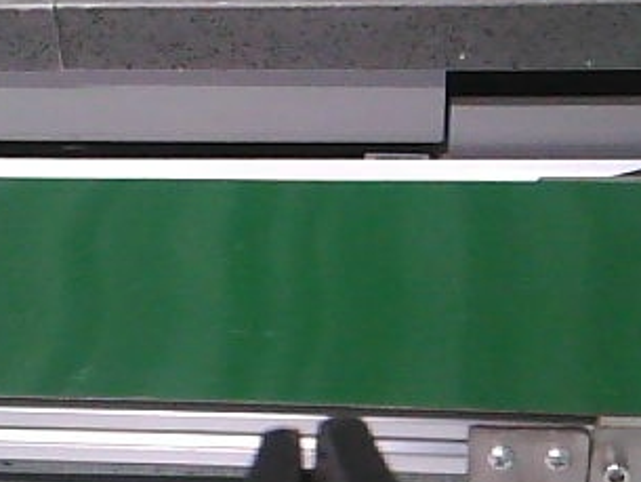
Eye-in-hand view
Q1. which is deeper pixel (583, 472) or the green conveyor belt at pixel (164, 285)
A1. green conveyor belt at pixel (164, 285)

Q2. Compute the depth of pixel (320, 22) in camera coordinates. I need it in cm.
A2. 56.4

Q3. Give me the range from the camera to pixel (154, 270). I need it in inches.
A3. 14.5

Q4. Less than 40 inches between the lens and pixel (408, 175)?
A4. yes

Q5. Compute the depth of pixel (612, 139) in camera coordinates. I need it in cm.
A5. 60.5

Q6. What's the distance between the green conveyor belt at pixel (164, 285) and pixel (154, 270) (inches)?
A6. 0.4

